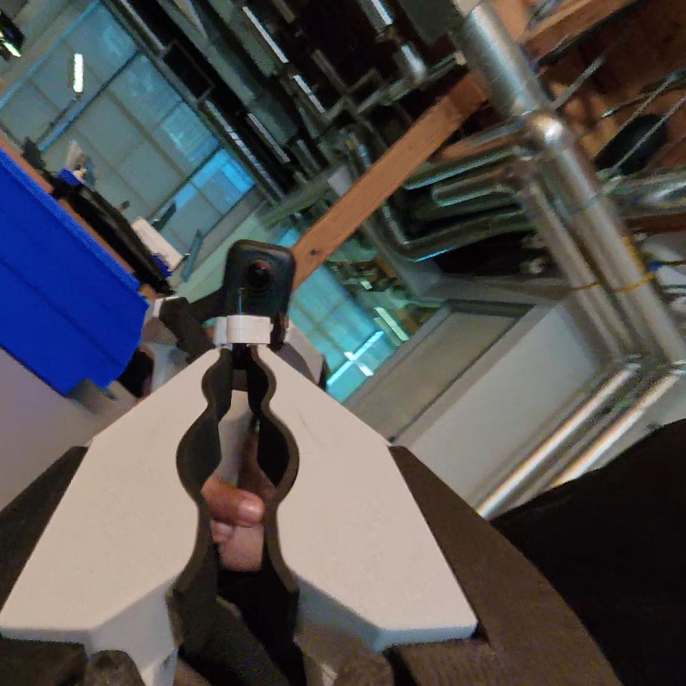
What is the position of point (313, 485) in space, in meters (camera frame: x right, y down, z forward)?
(-0.006, 0.025, 0.085)

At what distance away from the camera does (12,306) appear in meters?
0.326

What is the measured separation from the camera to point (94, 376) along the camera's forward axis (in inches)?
14.19

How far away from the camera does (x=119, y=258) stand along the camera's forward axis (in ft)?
4.914

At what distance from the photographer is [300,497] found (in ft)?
0.269

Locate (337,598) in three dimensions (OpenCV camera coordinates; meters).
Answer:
(-0.001, 0.035, 0.065)

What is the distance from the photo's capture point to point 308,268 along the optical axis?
295.7cm

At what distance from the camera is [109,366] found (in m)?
0.363

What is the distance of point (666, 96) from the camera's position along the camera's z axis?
319.0 cm

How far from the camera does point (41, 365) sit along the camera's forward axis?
1.129 feet

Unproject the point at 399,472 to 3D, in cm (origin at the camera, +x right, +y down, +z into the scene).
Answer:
(0.9, 2.4, 9.1)

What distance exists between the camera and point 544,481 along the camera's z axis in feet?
9.726
